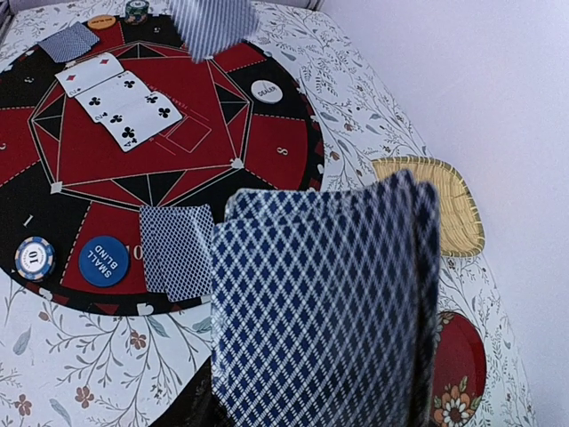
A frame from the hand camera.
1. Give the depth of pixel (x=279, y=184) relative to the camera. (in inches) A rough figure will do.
It's roughly 14in from the lens.
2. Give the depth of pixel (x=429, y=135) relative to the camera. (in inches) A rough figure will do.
It's roughly 20in from the lens.
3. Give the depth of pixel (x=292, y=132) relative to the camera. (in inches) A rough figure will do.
It's roughly 16in from the lens.
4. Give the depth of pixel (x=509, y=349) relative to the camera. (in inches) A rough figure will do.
It's roughly 15in from the lens.
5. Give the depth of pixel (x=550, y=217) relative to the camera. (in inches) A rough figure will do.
It's roughly 13in from the lens.
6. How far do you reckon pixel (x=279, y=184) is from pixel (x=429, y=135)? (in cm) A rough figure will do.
The distance is about 33cm.
